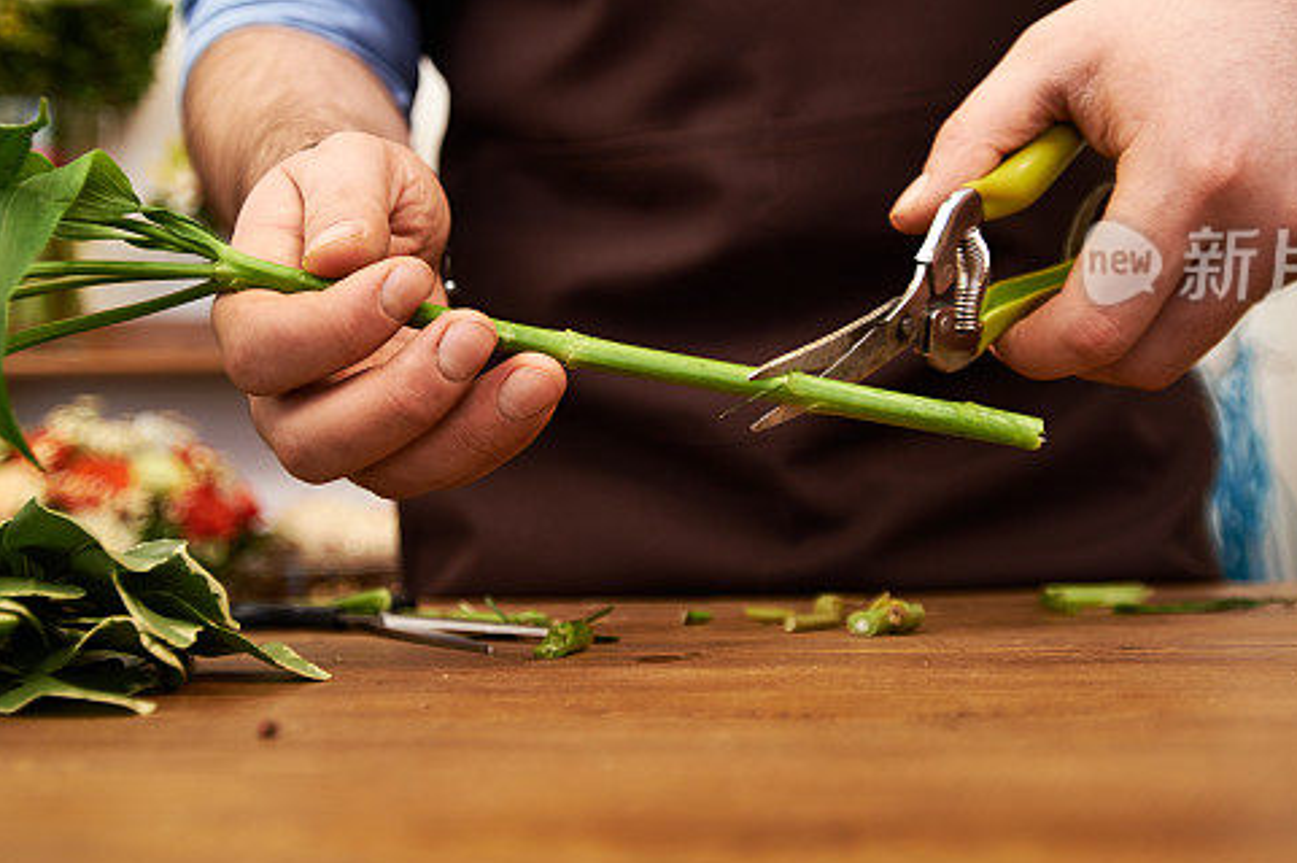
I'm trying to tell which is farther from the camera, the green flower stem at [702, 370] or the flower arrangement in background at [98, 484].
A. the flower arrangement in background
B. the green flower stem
A
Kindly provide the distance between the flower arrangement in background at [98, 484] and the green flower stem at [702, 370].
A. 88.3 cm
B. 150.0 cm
A
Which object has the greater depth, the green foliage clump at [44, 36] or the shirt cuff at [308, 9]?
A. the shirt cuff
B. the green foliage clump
B
